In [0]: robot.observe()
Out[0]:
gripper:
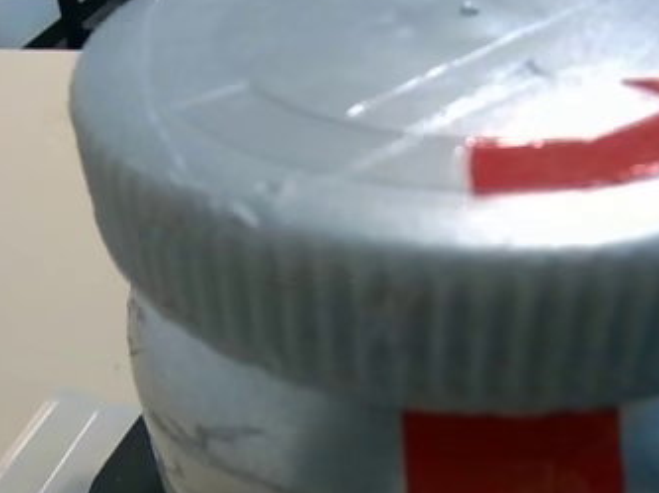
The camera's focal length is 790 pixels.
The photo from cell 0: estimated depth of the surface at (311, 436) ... 6.1 cm
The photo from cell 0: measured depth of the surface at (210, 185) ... 5.3 cm
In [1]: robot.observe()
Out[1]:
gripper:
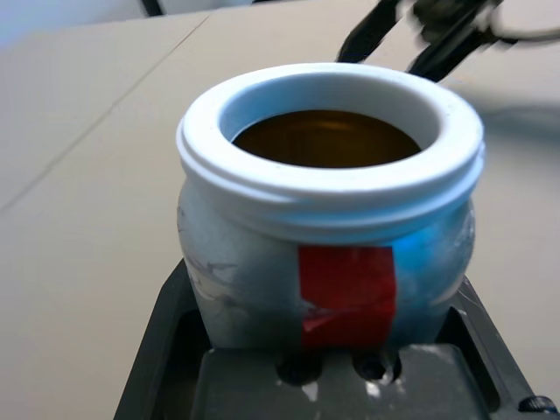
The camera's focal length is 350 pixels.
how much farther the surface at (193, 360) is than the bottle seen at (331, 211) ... 2.9 cm
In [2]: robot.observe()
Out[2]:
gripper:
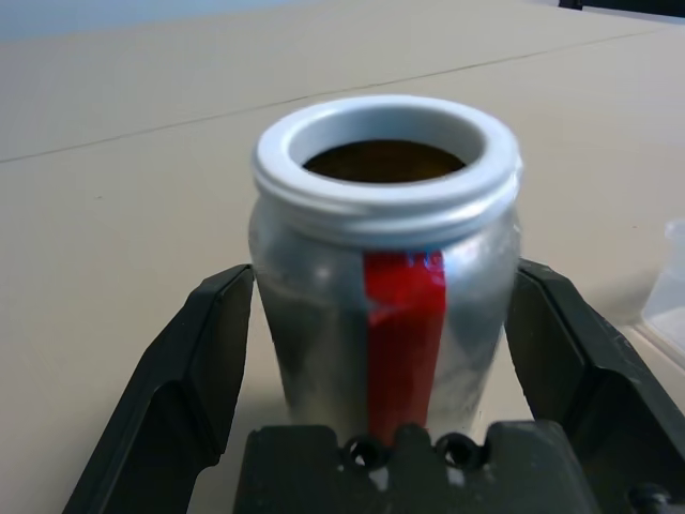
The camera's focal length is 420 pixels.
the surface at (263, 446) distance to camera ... 6.3 cm
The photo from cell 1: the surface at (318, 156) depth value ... 9.3 cm
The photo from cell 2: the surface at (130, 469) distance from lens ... 6.4 cm
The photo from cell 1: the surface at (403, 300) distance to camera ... 6.2 cm
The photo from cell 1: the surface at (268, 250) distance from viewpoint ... 5.8 cm
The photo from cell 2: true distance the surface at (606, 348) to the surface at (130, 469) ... 8.5 cm
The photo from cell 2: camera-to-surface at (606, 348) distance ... 7.8 cm
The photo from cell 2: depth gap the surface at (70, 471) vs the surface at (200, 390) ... 6.9 cm
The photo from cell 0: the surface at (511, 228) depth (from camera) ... 4.8 cm
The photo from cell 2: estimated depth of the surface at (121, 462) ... 6.2 cm
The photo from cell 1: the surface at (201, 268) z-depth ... 6.7 cm
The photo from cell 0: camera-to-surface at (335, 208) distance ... 5.1 cm
